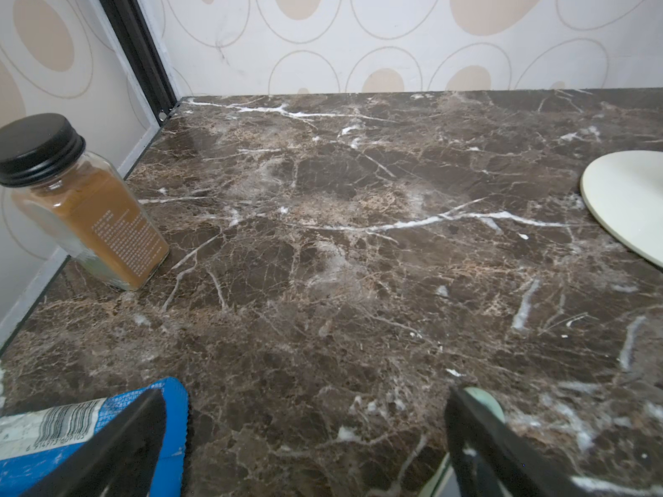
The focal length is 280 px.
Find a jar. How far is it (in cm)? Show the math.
Location: (69, 189)
Opposite edges: (44, 230), (111, 165)
Size in pixels = sqrt((111 - 44)**2 + (230 - 165)**2) = 93 px
Real size ~ 5.1 cm
Depth = focal length * real size / size in pixels = 280 * 5.1 / 93 = 15.4 cm
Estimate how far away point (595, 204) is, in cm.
22.0
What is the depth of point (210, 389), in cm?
16.5
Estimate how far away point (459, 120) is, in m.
0.309
